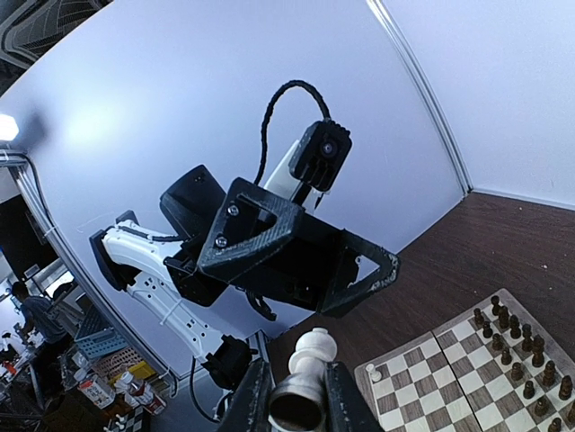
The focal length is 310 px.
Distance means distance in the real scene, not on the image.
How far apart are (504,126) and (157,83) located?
800mm

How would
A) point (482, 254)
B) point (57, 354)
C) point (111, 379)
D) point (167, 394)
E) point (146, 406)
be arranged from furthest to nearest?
point (57, 354) → point (111, 379) → point (167, 394) → point (146, 406) → point (482, 254)

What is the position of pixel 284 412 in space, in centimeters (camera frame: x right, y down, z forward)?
(-0.2, 5.6, 7.3)

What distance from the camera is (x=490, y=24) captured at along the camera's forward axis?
439 millimetres

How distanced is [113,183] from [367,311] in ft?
2.072

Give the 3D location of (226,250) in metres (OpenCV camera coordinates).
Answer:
(-0.038, 0.022, 0.175)

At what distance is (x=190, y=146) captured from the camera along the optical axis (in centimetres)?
64.4

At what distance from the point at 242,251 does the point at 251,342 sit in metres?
0.656

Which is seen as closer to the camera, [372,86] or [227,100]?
[227,100]

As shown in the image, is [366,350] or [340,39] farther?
[340,39]

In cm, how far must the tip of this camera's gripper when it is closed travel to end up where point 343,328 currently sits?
55.7

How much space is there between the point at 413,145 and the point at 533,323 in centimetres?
56.4

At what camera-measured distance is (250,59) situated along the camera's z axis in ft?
2.095

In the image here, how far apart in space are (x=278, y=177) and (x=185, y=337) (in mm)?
383

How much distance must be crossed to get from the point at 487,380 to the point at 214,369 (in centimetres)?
43.5

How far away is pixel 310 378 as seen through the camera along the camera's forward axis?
0.273 feet

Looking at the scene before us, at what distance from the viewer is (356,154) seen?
735mm

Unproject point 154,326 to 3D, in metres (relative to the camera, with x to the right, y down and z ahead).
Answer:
(-0.353, 0.288, 0.691)

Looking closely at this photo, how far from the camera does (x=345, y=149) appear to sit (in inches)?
9.37

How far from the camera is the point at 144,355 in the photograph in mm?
687

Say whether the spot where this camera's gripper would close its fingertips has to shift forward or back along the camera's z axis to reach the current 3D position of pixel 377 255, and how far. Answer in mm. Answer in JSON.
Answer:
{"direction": "forward", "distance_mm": 89}

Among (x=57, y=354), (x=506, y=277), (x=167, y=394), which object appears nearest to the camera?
(x=506, y=277)

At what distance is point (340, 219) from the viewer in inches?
29.59

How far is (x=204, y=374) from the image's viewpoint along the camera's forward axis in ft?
2.276

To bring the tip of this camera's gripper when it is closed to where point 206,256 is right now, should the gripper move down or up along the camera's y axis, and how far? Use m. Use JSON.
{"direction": "up", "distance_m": 0.028}

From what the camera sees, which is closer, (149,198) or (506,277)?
(506,277)

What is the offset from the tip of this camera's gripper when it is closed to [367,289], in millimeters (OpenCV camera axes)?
(44, -9, 85)
